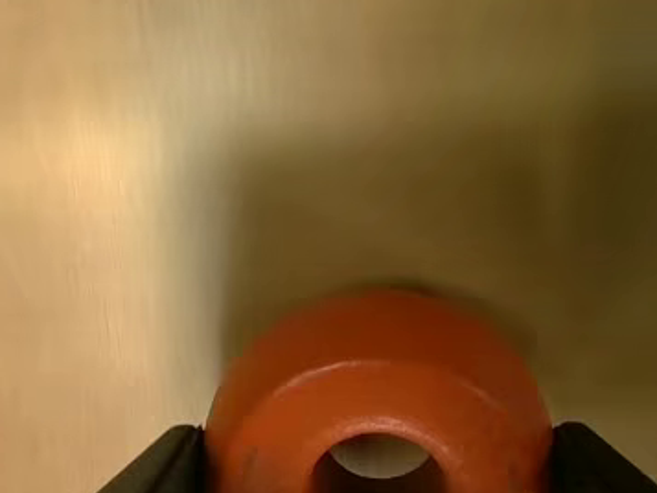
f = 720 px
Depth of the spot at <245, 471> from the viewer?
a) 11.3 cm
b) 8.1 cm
b)

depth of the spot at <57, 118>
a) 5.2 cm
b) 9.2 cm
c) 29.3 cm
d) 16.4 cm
b)

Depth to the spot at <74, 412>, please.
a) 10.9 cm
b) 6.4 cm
a)

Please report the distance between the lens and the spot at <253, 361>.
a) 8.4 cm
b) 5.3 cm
a)

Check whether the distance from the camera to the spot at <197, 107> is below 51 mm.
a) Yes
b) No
b)

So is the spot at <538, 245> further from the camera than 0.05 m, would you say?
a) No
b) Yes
b)

